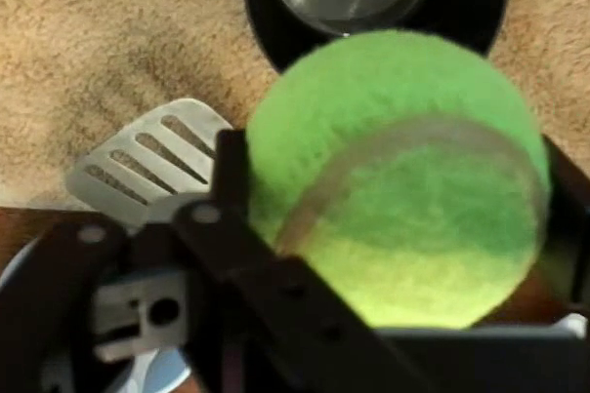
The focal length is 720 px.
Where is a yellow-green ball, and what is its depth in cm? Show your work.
Position in the image: (394, 111)
Opposite edges: (284, 74), (526, 272)
Apparent size = sqrt((526 - 284)**2 + (272 - 74)**2) = 313 px
Actual size ~ 6.1 cm
Depth = focal length * actual size / apparent size = 720 * 6.1 / 313 = 14.0 cm
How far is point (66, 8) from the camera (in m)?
0.255
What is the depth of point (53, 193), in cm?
29.3
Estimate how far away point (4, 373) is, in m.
0.085
